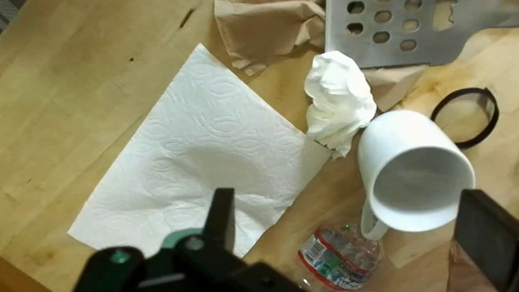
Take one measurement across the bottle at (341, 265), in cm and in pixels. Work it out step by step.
True size ≈ 7.2 cm
Edge pixels: (308, 239), (363, 283)
Apparent size = sqrt((363 - 308)^2 + (283 - 239)^2) = 70 px
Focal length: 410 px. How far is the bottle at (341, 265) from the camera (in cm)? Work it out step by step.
Distance = focal length * true size / apparent size = 410 * 7.2 / 70 = 42.2 cm
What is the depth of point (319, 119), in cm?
36.8
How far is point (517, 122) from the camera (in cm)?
39.6
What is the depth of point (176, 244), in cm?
11.6
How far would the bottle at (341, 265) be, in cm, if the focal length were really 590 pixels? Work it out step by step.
Distance = focal length * true size / apparent size = 590 * 7.2 / 70 = 60.7 cm
